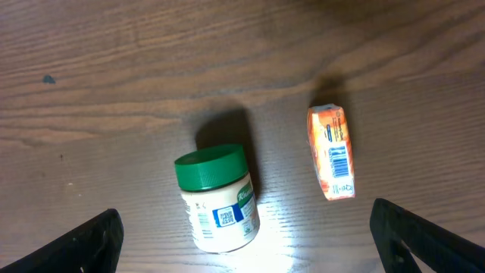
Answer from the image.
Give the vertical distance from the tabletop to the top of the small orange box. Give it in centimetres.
5.3

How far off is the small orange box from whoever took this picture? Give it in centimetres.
19.1

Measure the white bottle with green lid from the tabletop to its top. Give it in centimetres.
6.6

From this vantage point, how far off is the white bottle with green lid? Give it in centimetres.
20.2

